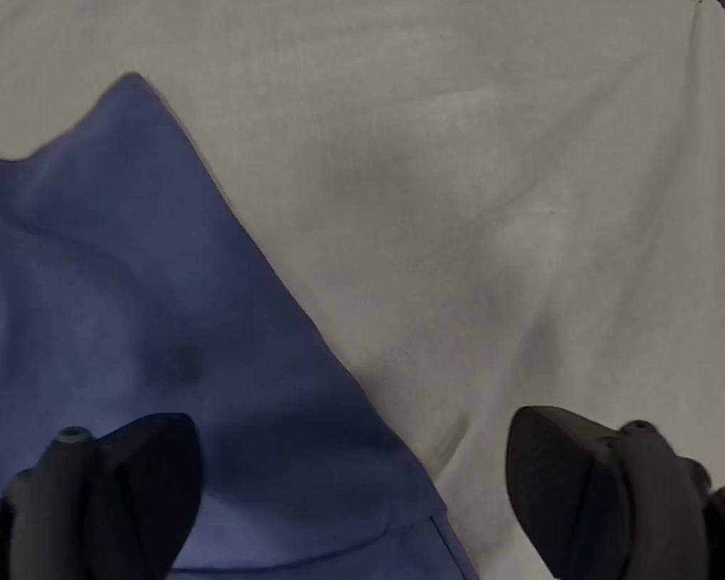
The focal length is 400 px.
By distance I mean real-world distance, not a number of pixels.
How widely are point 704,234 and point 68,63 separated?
336mm

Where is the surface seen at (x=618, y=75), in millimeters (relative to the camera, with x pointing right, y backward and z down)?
(143, -172, -112)

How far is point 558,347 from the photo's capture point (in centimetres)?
12.9

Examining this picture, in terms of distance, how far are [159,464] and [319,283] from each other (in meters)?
0.074

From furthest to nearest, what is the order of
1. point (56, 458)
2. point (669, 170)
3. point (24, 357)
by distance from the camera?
point (669, 170)
point (24, 357)
point (56, 458)

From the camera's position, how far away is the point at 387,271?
0.134 meters

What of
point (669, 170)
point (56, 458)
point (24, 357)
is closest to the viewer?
point (56, 458)

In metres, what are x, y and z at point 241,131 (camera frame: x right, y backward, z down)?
(-0.049, -0.148, -0.062)

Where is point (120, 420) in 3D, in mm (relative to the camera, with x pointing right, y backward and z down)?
(-77, -112, 44)

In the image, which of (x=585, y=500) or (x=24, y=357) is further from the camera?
(x=24, y=357)

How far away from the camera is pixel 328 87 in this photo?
6.21 inches

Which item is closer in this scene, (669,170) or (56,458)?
(56,458)

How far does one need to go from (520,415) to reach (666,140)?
16.3 centimetres

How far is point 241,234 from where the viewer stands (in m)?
0.130

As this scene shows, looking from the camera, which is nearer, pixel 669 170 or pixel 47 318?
pixel 47 318

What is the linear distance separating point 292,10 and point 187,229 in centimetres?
13.5

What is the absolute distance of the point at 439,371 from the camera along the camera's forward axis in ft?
0.412

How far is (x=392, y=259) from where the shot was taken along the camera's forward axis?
136mm

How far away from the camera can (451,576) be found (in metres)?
0.104

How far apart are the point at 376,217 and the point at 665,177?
0.142 m

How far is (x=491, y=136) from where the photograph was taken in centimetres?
15.3

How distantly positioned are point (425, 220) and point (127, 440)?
0.115 metres

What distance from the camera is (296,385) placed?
0.118m
